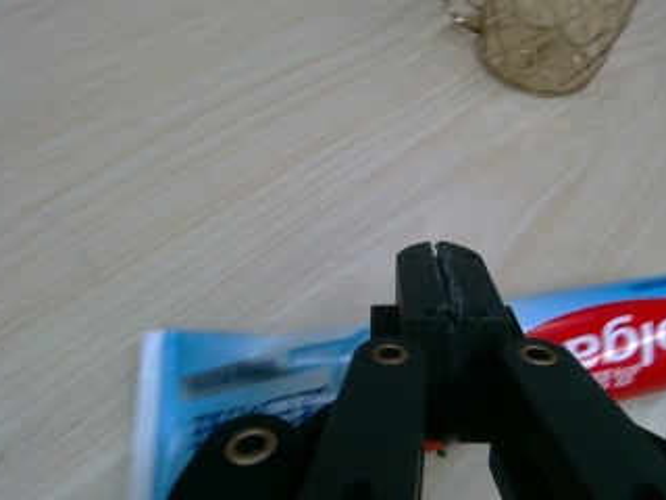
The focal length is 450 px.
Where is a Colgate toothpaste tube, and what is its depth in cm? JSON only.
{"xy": [654, 330], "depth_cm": 13.9}
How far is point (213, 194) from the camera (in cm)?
18.9
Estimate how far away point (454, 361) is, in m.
0.079
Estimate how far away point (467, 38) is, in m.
0.270
